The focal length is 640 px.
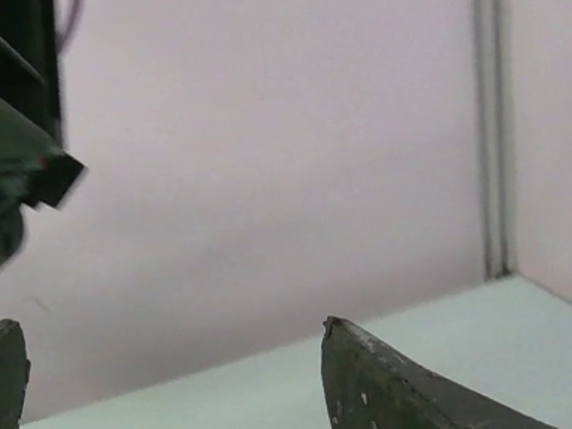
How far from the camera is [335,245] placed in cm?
86.3

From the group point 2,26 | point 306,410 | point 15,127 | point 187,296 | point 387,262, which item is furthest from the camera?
point 387,262

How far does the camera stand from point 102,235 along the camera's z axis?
29.58 inches

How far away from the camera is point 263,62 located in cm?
76.0

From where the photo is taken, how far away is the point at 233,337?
85.1cm

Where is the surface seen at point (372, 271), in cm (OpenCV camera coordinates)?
(11.2, 7.7, 89.3)

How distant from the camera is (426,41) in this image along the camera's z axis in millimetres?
820

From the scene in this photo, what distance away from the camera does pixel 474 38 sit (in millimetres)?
840

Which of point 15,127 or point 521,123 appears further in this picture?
point 521,123

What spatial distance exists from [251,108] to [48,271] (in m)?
0.31

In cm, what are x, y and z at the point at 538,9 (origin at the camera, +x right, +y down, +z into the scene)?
(26.8, -22.1, 76.8)

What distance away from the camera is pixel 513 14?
806mm

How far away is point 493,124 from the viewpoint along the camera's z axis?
0.87 meters

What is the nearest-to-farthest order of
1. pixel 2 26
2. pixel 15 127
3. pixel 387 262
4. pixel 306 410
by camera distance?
1. pixel 15 127
2. pixel 2 26
3. pixel 306 410
4. pixel 387 262

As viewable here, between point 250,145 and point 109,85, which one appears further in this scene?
point 250,145

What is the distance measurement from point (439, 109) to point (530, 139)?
0.361 feet

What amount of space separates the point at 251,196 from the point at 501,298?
1.086 ft

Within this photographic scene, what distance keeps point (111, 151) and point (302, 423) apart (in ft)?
1.21

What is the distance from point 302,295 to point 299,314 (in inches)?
1.12

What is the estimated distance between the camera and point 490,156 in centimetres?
88.3

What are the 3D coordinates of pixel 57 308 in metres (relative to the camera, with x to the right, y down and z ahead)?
(-0.283, 0.116, 0.757)

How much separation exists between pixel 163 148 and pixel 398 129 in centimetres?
29.6

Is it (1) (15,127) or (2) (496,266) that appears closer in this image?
(1) (15,127)
